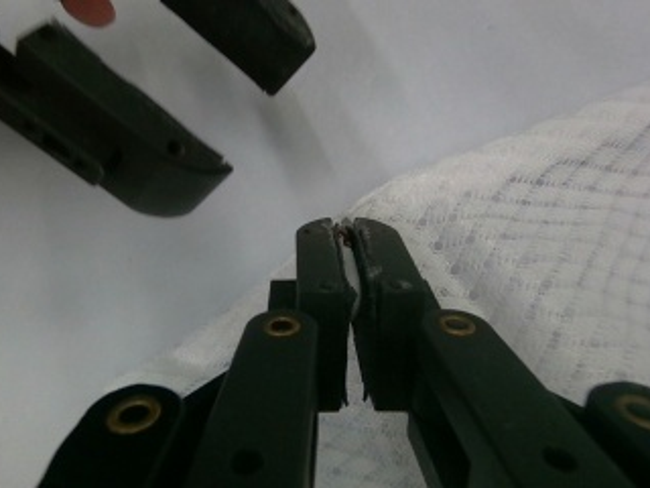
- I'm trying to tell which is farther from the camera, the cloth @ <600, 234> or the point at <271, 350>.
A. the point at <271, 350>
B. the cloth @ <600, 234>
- B
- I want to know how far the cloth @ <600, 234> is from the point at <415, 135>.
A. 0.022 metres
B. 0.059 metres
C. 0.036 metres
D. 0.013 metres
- B
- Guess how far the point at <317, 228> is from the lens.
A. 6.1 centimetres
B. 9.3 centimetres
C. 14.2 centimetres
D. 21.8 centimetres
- B
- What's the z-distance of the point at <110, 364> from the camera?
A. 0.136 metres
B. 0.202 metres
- A
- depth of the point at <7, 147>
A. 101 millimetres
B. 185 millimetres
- B
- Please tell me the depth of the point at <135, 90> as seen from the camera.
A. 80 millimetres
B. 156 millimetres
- A
